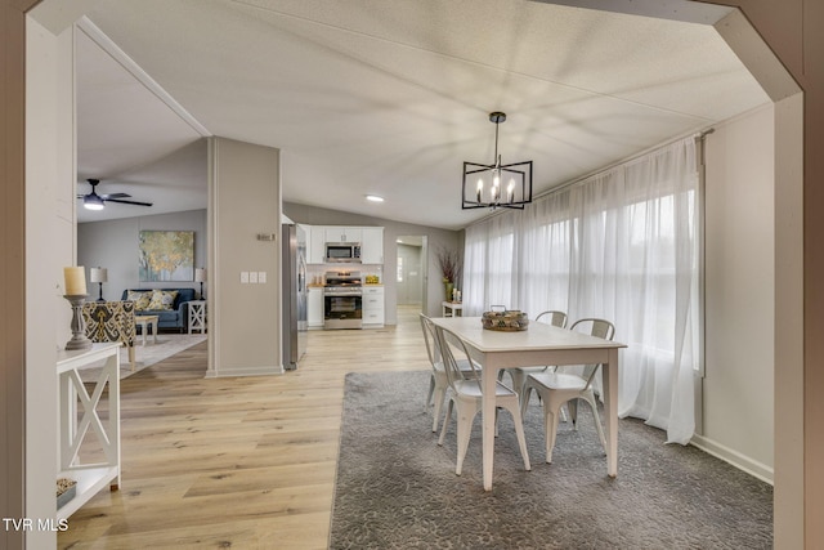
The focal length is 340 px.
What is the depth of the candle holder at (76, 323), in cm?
170.3
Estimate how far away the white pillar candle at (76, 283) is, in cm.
164.9
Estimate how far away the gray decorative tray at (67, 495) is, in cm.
154.0
